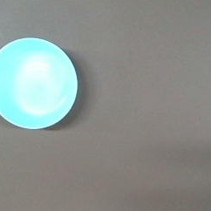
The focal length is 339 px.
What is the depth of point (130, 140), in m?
0.51
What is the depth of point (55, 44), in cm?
48.4
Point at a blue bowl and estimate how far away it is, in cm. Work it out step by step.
Pixel: (32, 84)
Endpoints: (12, 123), (52, 43)
Apparent span = √((52 − 12)² + (123 − 43)²) = 89 px
Physical span ≈ 12.2 cm
Depth = focal length × physical span / apparent span = 339 × 12.2 / 89 = 46.5 cm
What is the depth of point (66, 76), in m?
0.47
